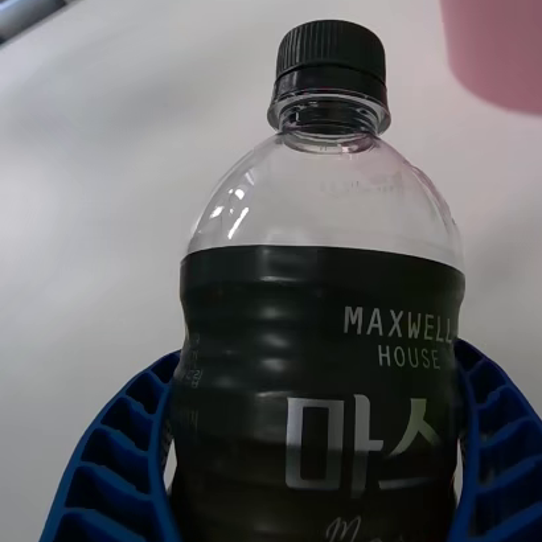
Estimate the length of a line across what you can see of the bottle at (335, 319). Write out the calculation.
True size ≈ 5.8 cm
Edges: (184, 313), (456, 325)
Size in the image = sqrt((456 - 184)^2 + (325 - 313)^2) = 272 px
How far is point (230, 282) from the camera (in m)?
0.100
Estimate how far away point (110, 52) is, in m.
0.550
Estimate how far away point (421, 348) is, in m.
0.099
